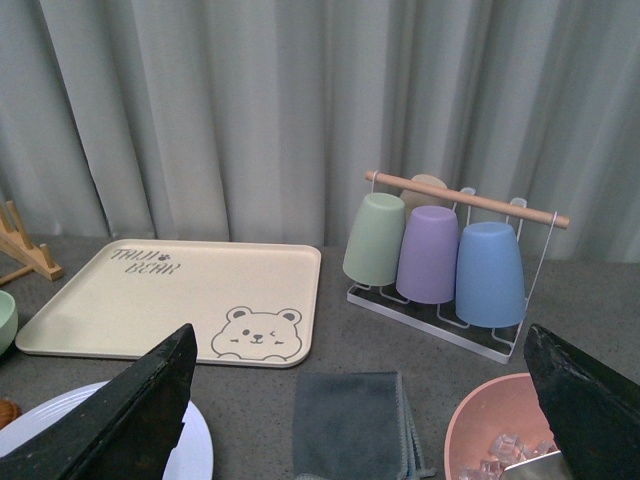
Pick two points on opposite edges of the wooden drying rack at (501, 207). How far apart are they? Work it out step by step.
Real span ≈ 26.0 cm
Edge pixels: (366, 173), (568, 223)
Span in pixels = sqrt((568 - 366)^2 + (223 - 173)^2) = 208 px
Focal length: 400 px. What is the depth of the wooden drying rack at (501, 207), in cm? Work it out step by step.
Distance = focal length * real span / span in pixels = 400 * 26.0 / 208 = 50.0 cm
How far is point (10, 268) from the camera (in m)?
0.658
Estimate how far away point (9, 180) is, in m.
0.712
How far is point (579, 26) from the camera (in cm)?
56.0
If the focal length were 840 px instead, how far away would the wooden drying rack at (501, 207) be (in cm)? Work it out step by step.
Distance = focal length * real span / span in pixels = 840 * 26.0 / 208 = 105.0 cm
